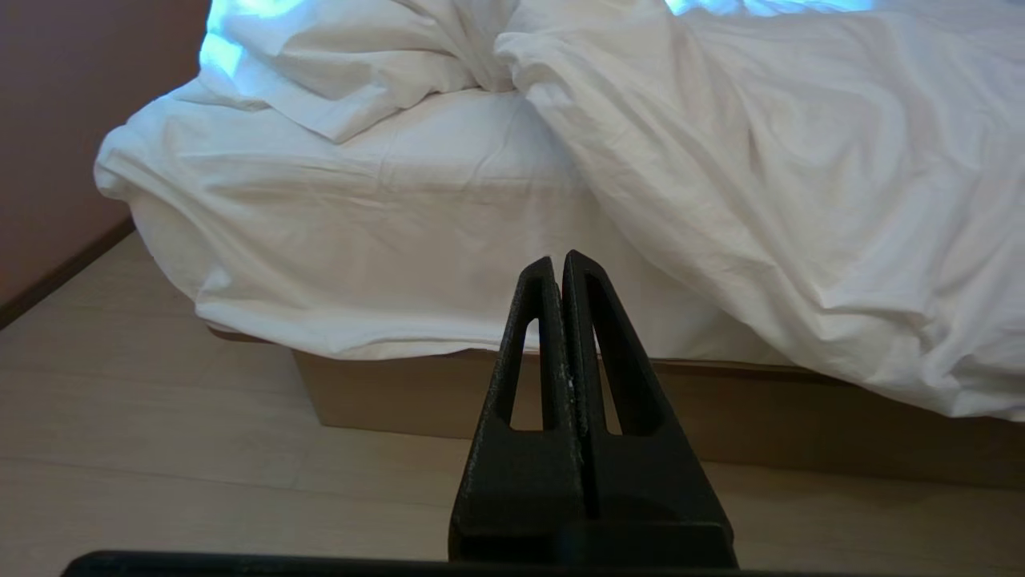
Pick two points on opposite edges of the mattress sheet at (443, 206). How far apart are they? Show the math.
Actual size ≈ 31.4 cm
Endpoints: (439, 352), (447, 93)
Apparent size = √((447 − 439)² + (352 − 93)²) = 259 px
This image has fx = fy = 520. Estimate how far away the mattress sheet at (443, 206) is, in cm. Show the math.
Depth = focal length × actual size / apparent size = 520 × 31.4 / 259 = 63.0 cm
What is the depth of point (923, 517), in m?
0.780
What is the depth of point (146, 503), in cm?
86.4
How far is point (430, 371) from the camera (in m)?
0.797
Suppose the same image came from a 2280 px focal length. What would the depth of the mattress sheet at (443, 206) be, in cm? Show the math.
Depth = focal length × actual size / apparent size = 2280 × 31.4 / 259 = 276.4 cm
